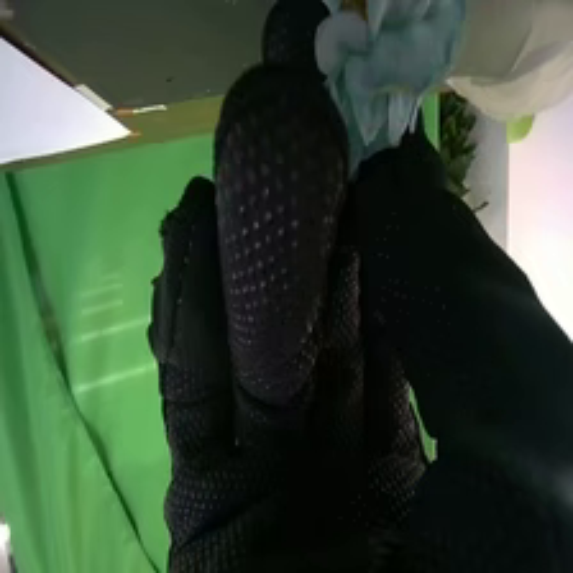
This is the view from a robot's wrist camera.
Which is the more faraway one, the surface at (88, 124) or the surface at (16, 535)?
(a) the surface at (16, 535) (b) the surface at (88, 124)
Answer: (a)
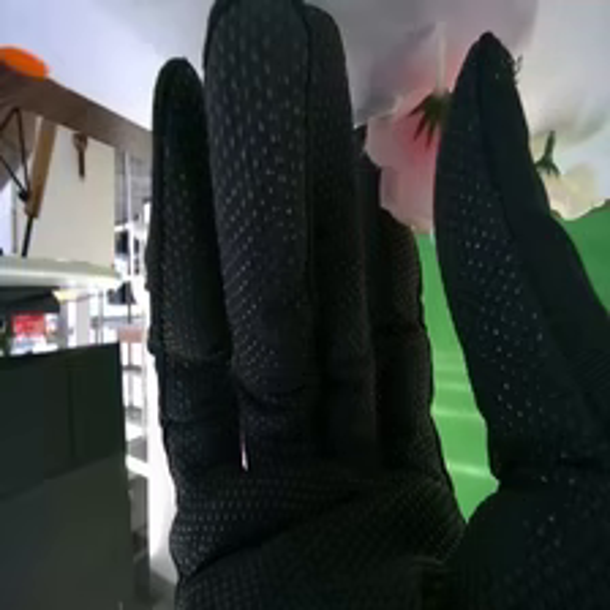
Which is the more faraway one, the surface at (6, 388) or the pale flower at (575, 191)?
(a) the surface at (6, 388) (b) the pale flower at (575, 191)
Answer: (a)
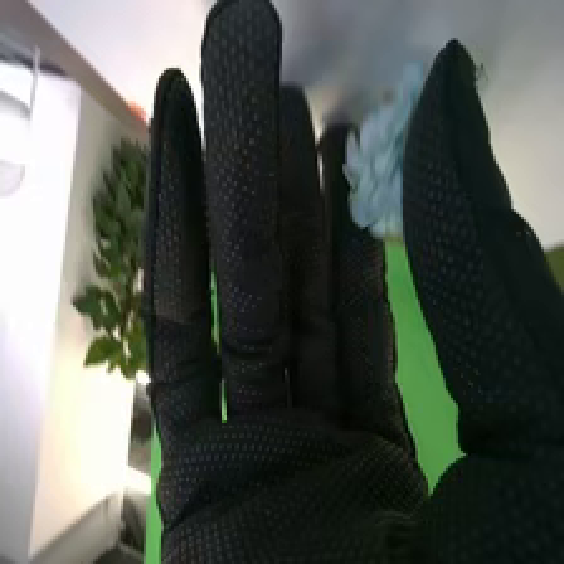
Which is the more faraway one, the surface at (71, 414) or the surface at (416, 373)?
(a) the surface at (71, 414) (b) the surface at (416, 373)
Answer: (a)
